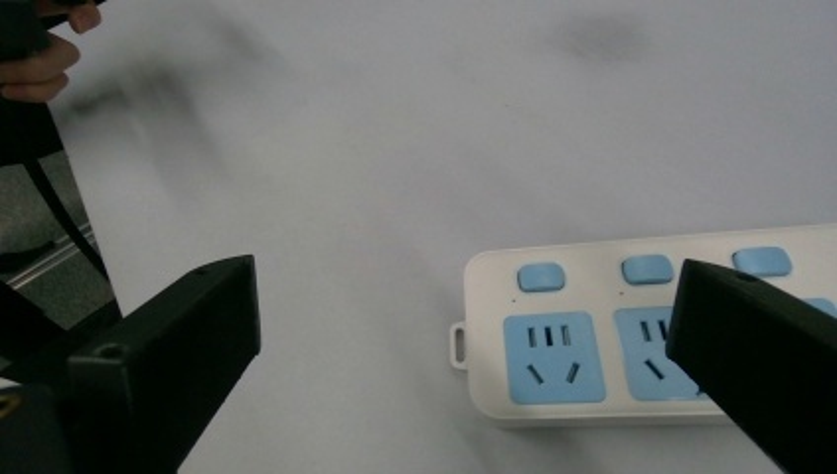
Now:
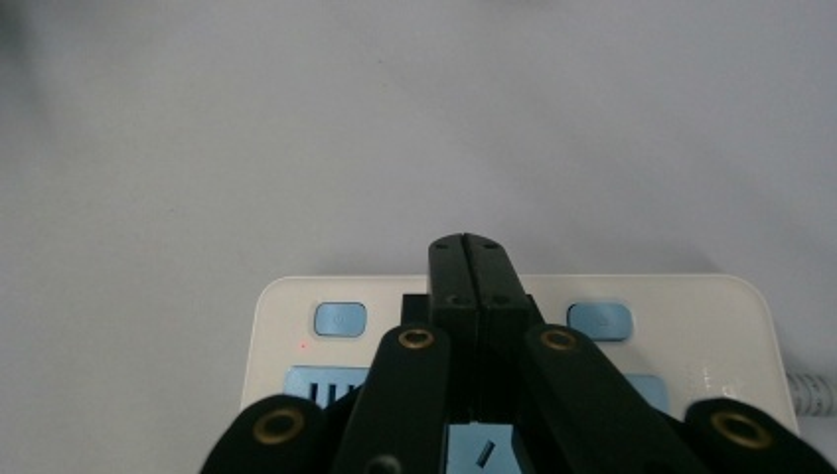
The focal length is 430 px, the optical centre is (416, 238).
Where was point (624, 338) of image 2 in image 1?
[788, 272]
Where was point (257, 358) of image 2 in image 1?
[474, 313]
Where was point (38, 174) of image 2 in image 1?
[219, 204]
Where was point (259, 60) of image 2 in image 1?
[403, 108]
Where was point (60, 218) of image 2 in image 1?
[243, 236]
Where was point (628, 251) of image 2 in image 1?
[754, 227]
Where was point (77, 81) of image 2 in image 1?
[245, 134]
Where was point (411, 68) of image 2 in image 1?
[535, 107]
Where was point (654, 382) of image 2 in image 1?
[824, 302]
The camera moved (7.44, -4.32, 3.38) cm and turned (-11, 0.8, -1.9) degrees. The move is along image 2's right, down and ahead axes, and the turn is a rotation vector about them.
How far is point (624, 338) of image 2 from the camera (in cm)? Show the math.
Same point in image 1: (788, 272)
Lens distortion: small
With the camera's turn undone = (788, 272) rotated by (11, -0.8, 1.9) degrees = (778, 201)
Disparity in x = 778 - 624 = 154 px
Pixels from centre = 778 - 416 = 362 px
Depth = (focal length * move right - pixels from centre * move ahead) / disparity = (430 * 7.44 - 362 * 3.38) / 154 = (3199.2 - 1223.56) / 154 = 1975.64 / 154 = 12.8 cm
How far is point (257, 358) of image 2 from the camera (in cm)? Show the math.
Same point in image 1: (474, 313)
Lens distortion: small
With the camera's turn undone = (474, 313) rotated by (11, -0.8, 1.9) degrees = (466, 231)
Disparity in x = 466 - 257 = 209 px
Pixels from centre = 466 - 416 = 50 px
Depth = (focal length * move right - pixels from centre * move ahead) / disparity = (430 * 7.44 - 50 * 3.38) / 209 = (3199.2 - 169) / 209 = 3030.2 / 209 = 14.5 cm
